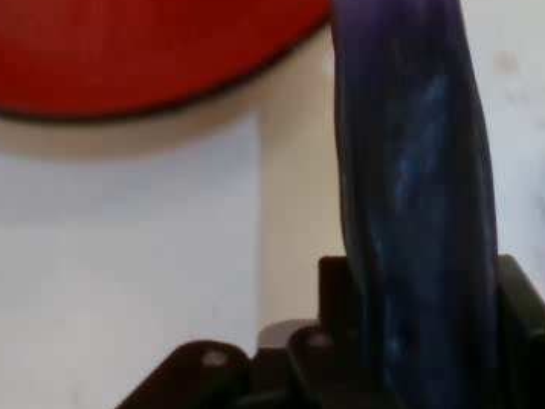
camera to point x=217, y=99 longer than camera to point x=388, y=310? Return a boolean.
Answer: true
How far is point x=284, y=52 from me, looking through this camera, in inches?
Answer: 12.1
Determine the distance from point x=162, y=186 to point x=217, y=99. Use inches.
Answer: 1.5
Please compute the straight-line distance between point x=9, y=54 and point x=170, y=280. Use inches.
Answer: 4.2
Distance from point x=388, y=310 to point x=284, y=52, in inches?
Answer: 6.7
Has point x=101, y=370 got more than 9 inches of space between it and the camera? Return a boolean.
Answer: true
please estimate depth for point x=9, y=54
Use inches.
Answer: 13.6
